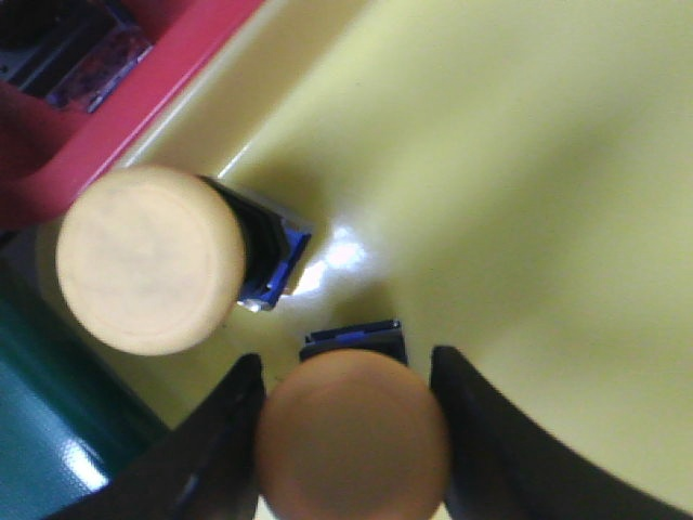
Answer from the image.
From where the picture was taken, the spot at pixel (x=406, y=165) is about seventeen centimetres away.
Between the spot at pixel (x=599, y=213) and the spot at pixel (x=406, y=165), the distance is six centimetres.
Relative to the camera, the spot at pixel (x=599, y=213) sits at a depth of sixteen centimetres.
